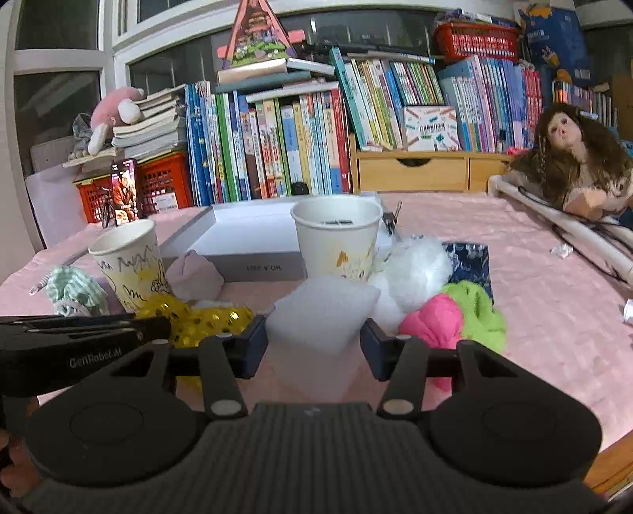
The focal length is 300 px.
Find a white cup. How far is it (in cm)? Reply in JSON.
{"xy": [337, 227], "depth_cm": 20.7}
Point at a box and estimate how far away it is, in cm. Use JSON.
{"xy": [429, 129], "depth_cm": 53.7}
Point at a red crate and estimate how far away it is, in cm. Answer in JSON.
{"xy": [458, 40], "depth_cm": 48.1}
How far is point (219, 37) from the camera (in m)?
0.693
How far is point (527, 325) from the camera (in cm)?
19.8
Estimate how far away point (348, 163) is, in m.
0.590
